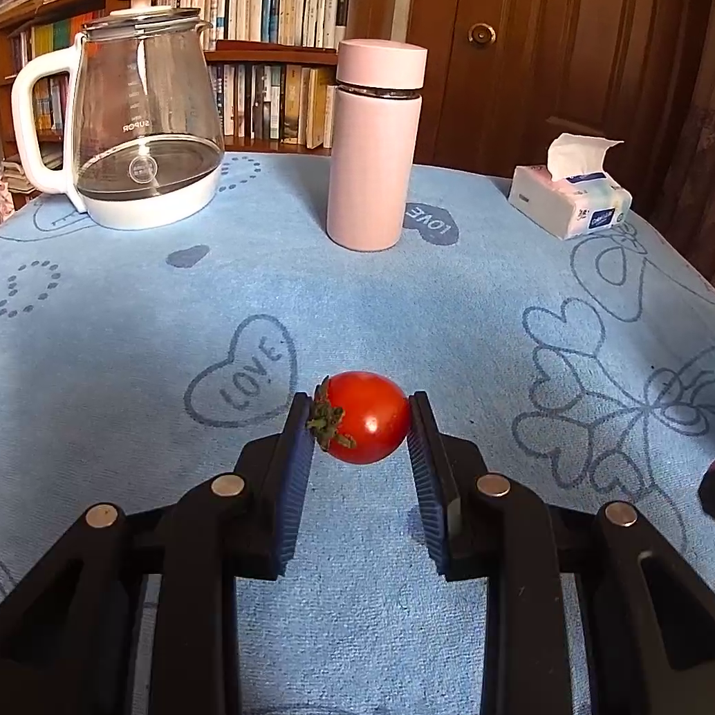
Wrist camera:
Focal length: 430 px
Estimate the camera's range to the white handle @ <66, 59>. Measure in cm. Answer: 25.0 cm, roughly.
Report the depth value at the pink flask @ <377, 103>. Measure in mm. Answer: Depth: 267 mm.
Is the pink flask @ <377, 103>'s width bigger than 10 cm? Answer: no
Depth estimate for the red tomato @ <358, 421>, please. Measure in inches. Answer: The depth is 4.2 in.
